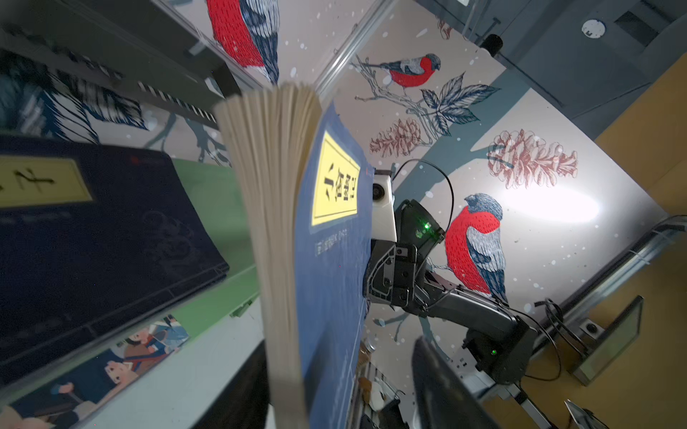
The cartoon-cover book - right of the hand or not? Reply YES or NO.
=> NO
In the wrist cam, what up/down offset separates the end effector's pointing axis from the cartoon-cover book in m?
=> 0.138 meters down
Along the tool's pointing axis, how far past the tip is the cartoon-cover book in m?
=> approx. 0.059 meters
